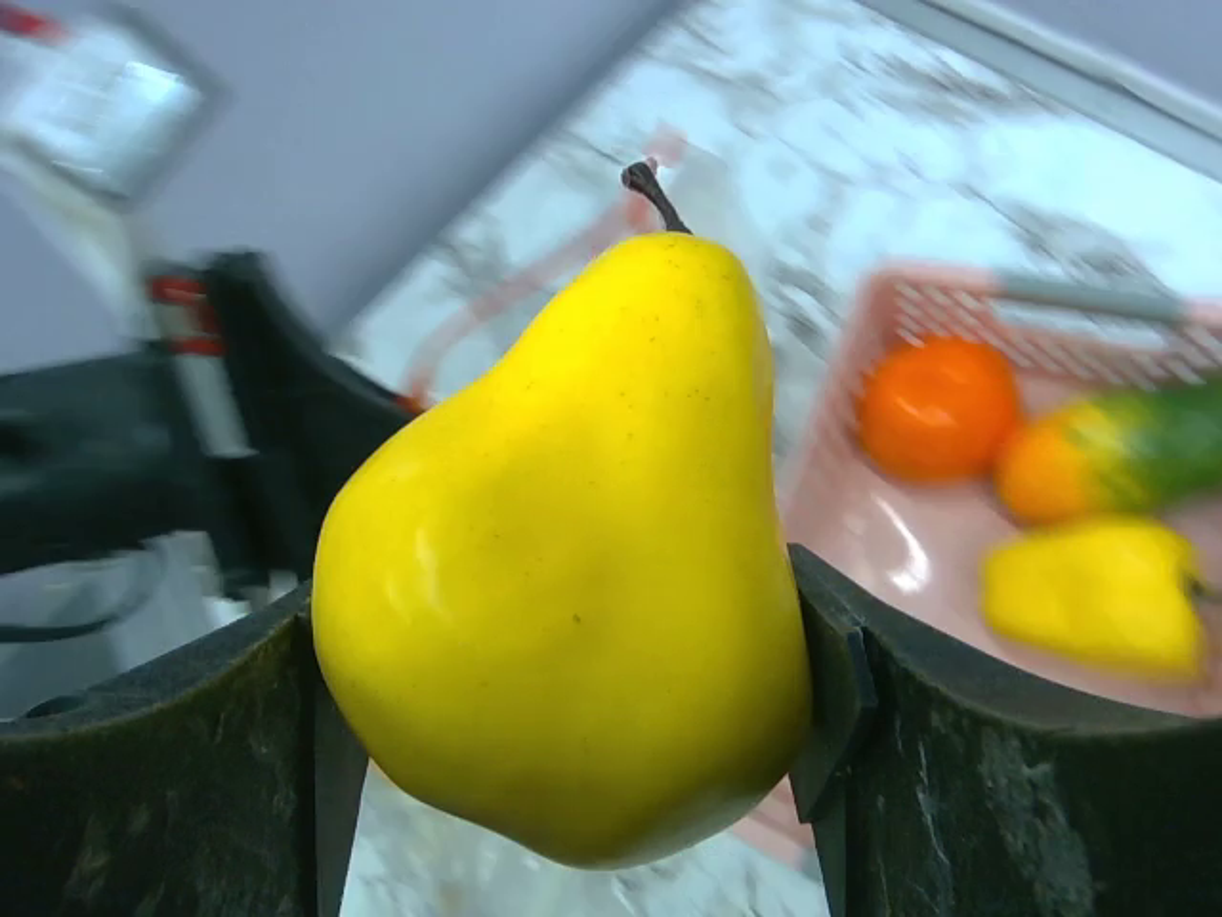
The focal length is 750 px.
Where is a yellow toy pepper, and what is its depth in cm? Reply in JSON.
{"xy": [1096, 591], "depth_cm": 32.0}
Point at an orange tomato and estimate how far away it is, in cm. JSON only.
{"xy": [940, 409], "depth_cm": 38.7}
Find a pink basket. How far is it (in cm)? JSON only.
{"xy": [909, 543], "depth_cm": 42.4}
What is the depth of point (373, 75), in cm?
55.8
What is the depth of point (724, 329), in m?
0.11
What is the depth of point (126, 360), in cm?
20.5
